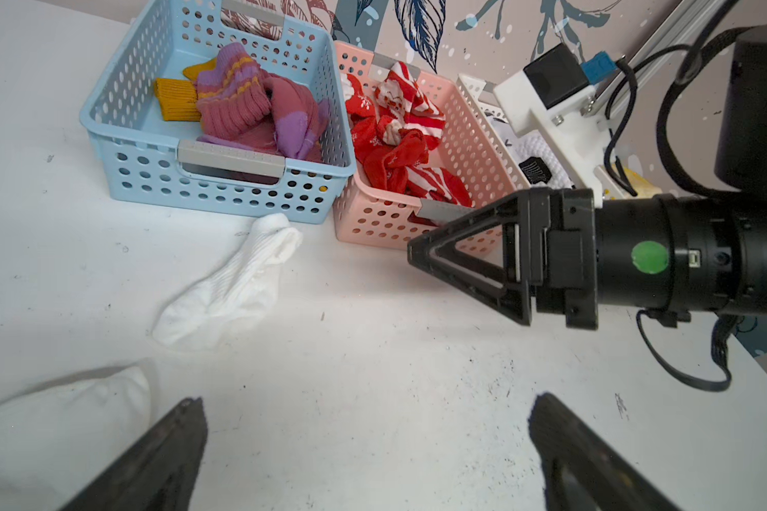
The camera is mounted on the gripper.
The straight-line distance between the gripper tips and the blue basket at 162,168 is 10.2 in.
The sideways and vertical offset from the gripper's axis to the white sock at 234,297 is 3.9 in to the left and 3.3 in down.
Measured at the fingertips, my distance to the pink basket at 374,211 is 9.6 in.
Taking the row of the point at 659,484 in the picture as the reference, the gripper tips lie above it.
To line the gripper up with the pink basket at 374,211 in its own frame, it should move 0.4 in to the right and 2.4 in down.
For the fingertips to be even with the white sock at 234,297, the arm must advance 5.8 in.
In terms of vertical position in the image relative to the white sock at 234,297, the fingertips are further down.
